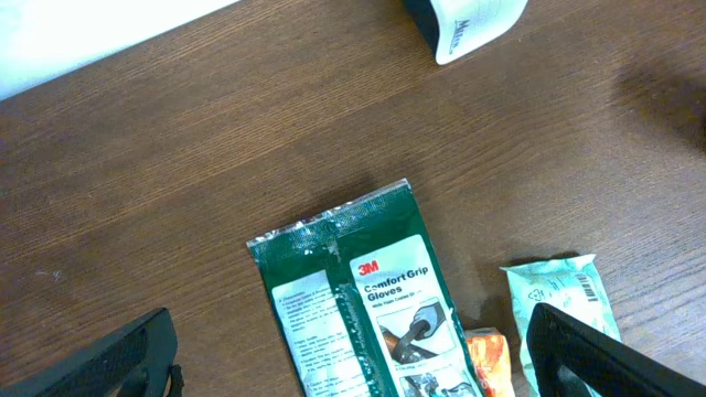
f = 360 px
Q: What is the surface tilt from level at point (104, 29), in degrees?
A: roughly 84 deg
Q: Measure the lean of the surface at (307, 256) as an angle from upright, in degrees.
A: roughly 79 deg
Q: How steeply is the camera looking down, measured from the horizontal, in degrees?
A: roughly 82 deg
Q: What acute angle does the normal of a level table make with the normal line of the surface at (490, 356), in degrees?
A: roughly 4 deg
